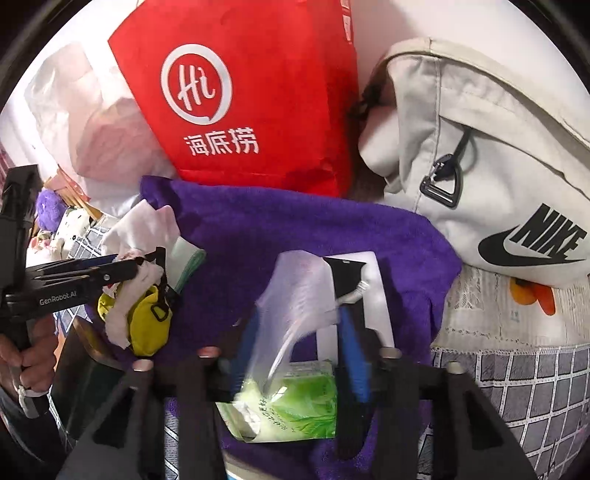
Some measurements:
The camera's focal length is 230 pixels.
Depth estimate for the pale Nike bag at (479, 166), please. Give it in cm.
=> 11.4 centimetres
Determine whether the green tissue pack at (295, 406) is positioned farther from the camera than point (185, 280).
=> Nope
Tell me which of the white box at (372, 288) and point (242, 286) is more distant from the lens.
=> Point (242, 286)
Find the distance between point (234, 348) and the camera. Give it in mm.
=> 79 millimetres
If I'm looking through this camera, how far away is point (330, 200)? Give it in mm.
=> 196 millimetres
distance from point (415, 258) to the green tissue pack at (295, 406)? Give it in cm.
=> 13.0 centimetres
